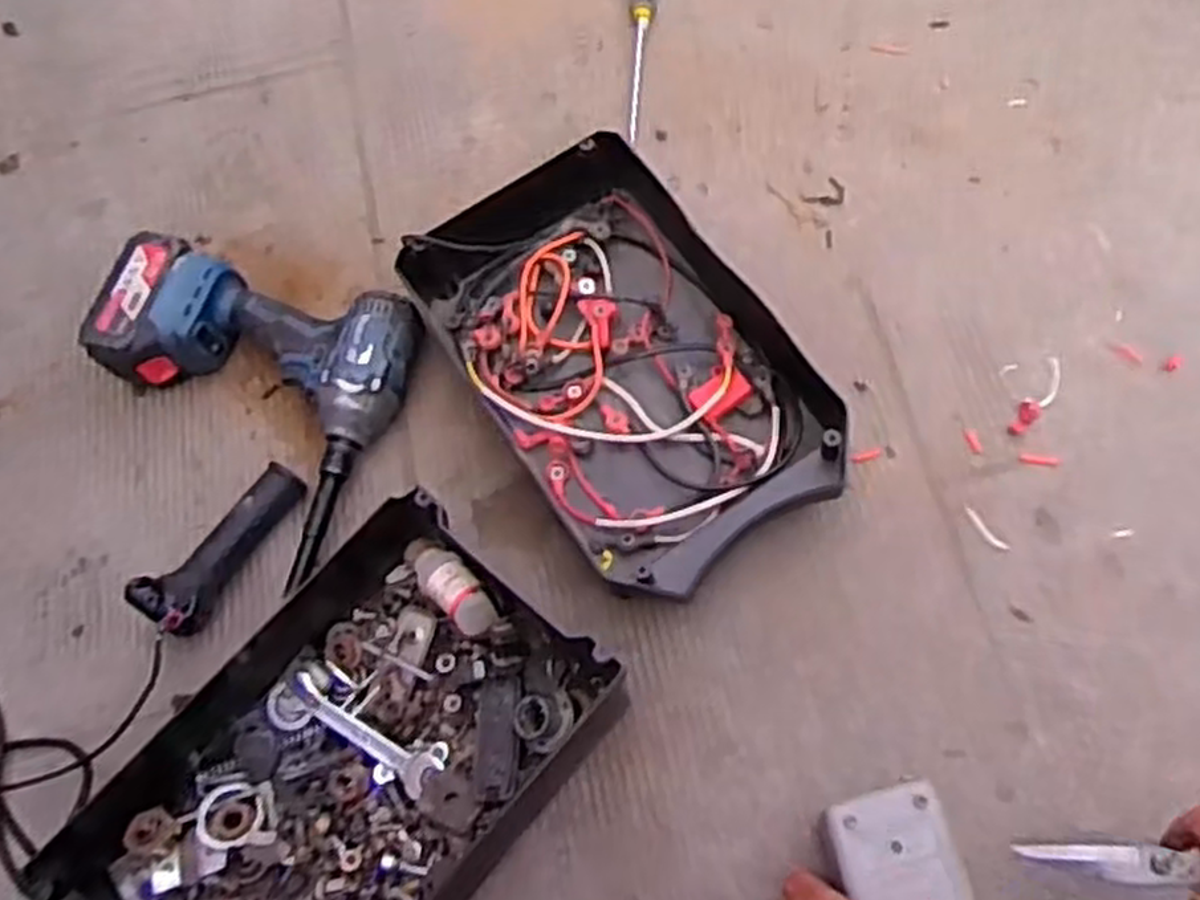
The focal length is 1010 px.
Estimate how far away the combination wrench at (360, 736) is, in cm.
70.1
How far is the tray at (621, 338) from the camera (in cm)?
78.1
